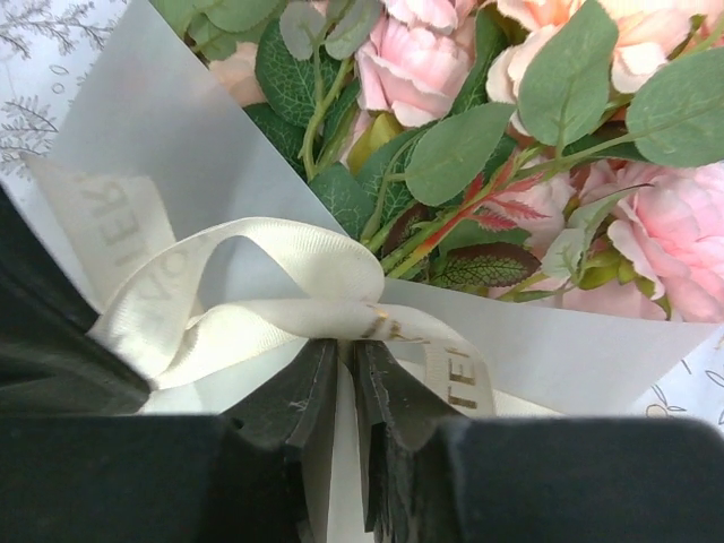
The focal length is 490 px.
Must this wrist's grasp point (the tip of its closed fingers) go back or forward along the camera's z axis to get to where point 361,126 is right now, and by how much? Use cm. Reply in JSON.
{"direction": "forward", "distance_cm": 3.0}

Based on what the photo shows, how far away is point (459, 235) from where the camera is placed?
17.7 centimetres

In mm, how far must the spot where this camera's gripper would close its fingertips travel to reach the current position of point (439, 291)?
33

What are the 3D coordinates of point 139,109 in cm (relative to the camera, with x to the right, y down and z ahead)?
(-9.2, -6.7, 19.9)

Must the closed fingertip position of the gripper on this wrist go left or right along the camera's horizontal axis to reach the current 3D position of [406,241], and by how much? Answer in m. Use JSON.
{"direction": "right", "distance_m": 0.020}

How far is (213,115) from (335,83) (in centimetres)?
4.8

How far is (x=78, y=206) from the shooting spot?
116 millimetres

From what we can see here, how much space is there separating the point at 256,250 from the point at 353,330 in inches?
2.05

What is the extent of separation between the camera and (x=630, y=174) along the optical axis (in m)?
0.175

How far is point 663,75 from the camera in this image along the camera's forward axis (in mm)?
155

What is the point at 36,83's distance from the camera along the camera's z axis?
0.259 m

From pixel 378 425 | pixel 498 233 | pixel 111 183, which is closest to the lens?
pixel 378 425

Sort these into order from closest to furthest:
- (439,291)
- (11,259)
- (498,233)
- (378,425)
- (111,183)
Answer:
(378,425), (11,259), (111,183), (439,291), (498,233)

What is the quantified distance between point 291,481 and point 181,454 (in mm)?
31

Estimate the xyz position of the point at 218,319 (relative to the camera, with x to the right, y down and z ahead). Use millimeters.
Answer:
(-41, 14, 138)

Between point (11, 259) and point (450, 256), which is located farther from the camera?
point (450, 256)

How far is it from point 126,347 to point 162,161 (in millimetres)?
90

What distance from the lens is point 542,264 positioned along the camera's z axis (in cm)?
17.3

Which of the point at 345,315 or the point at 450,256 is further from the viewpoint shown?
the point at 450,256

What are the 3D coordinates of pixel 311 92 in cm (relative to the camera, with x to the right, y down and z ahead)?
(-2.0, -7.0, 19.2)

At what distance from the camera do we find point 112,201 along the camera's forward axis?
0.123 m

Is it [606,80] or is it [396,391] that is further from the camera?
[606,80]

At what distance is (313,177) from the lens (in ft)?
0.569

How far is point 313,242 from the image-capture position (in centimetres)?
14.3

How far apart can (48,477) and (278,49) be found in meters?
0.191

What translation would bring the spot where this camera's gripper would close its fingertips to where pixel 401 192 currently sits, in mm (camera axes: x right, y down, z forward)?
(18, -47, 23)

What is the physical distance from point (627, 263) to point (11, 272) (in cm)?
18.3
